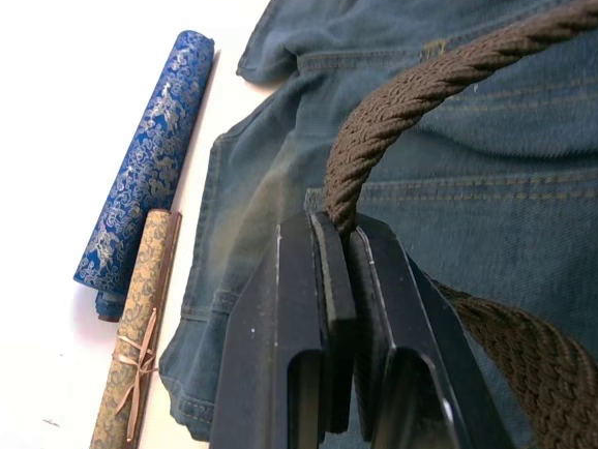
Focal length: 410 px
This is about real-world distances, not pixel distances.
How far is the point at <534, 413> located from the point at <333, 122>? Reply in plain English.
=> Close to 7.9 inches.
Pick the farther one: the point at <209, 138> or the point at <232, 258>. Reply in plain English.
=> The point at <209, 138> is the farther one.
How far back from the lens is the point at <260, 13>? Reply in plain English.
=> It's 19.0 inches away.
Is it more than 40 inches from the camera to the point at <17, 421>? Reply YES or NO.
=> NO.
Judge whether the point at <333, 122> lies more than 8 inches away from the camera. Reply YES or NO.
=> YES.
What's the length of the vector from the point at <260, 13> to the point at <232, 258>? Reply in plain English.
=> approx 13.1 inches
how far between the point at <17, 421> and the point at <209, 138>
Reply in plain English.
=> It's about 16.0 inches.
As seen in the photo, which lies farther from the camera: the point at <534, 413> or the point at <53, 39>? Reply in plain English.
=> Looks like the point at <53, 39>.
